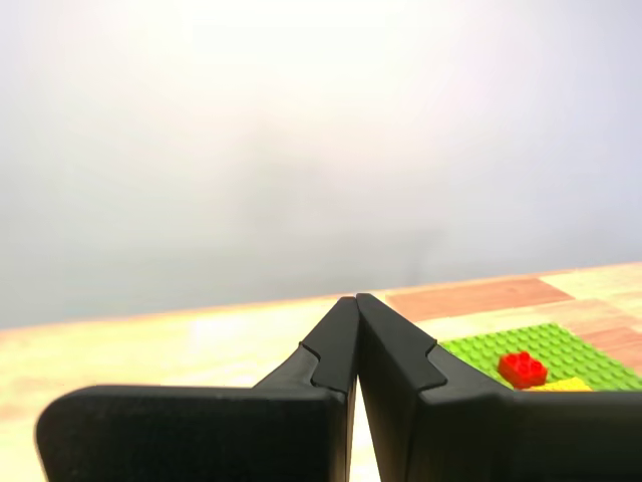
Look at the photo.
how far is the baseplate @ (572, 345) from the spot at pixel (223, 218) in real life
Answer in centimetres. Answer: 76 cm
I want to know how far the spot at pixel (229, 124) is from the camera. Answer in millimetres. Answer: 911 mm
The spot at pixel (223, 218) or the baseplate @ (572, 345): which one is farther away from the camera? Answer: The spot at pixel (223, 218)
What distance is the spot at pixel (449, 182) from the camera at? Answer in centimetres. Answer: 115 cm
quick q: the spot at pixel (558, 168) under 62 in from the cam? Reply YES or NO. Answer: YES
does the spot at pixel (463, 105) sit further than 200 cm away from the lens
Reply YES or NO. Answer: NO
